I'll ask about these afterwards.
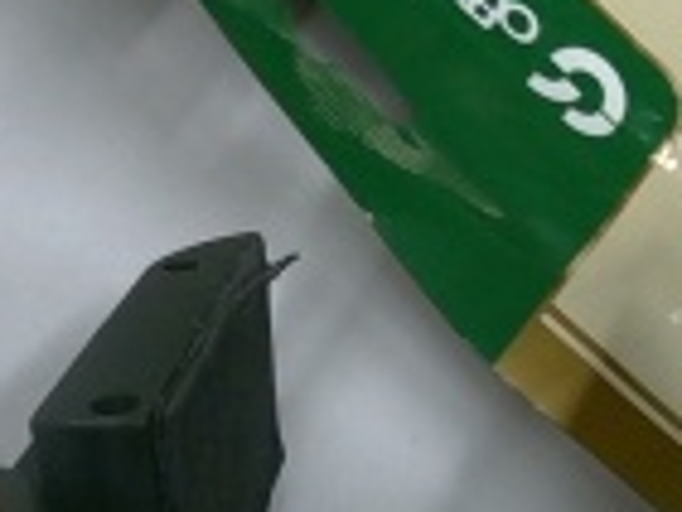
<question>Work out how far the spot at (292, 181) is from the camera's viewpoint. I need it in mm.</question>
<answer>116</answer>
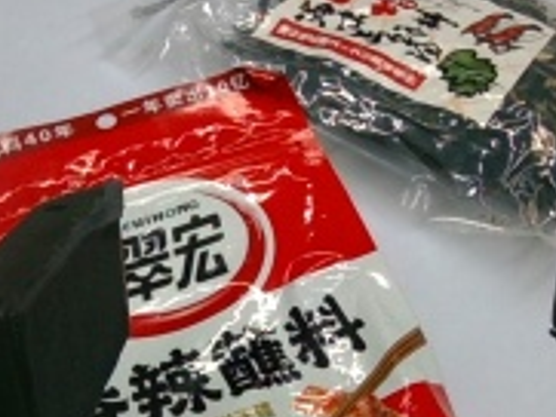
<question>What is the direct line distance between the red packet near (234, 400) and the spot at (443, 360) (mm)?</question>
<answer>79</answer>
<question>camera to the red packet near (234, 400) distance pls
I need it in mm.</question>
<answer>212</answer>
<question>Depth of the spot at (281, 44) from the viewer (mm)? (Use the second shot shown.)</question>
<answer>317</answer>
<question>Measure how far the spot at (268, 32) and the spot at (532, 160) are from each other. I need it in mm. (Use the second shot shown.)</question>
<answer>137</answer>
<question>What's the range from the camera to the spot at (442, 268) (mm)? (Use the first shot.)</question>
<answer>109</answer>
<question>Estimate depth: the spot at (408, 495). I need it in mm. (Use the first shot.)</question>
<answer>109</answer>
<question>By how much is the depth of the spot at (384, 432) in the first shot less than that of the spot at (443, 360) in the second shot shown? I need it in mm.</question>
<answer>127</answer>
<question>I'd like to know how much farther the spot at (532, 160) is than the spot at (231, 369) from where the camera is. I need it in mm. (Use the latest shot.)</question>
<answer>52</answer>
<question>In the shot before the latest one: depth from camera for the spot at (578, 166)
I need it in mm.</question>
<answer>118</answer>
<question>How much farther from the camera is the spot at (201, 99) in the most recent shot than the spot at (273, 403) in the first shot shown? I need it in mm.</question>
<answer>180</answer>
